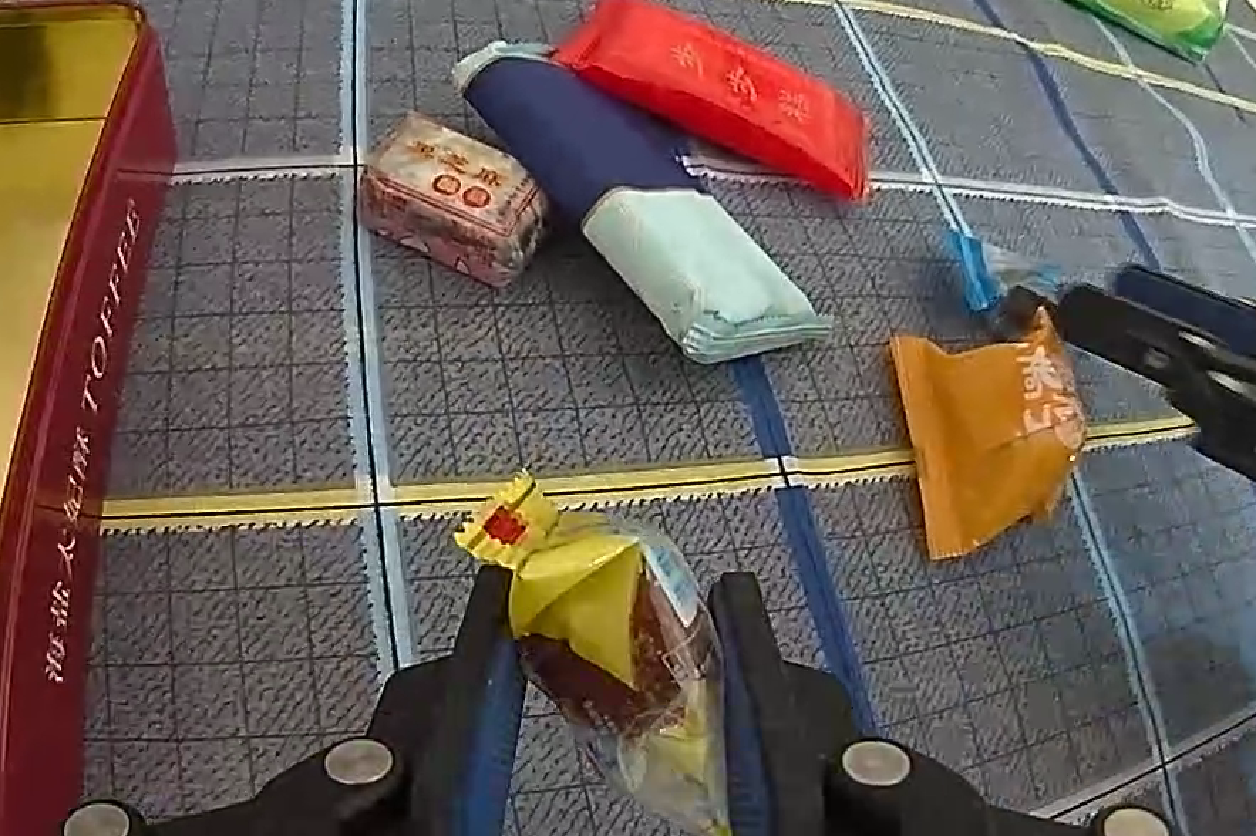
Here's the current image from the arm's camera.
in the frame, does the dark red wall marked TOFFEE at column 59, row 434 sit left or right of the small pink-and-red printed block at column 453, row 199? Left
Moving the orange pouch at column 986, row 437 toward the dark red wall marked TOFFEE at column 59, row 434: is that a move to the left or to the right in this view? Left
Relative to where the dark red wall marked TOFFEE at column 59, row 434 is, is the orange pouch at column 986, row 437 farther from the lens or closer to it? Farther
